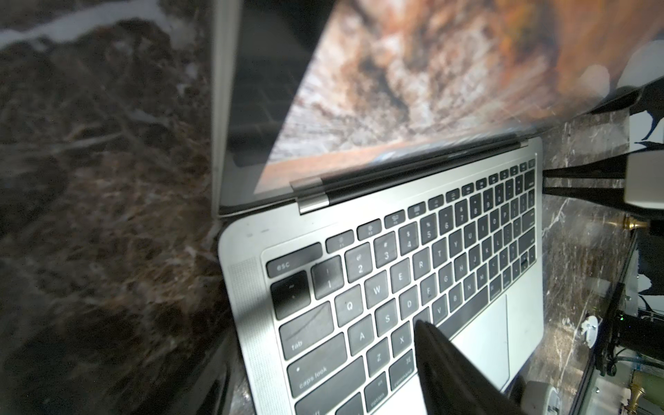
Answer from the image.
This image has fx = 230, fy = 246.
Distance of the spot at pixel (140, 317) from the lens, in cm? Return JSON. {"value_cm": 8.2}
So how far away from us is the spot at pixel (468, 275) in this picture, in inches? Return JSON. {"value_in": 7.1}
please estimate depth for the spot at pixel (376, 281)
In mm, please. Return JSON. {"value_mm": 128}
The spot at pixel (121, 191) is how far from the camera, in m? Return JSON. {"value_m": 0.077}
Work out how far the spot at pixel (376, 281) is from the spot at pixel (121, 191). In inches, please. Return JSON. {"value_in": 4.6}
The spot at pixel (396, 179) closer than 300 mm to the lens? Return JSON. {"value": true}
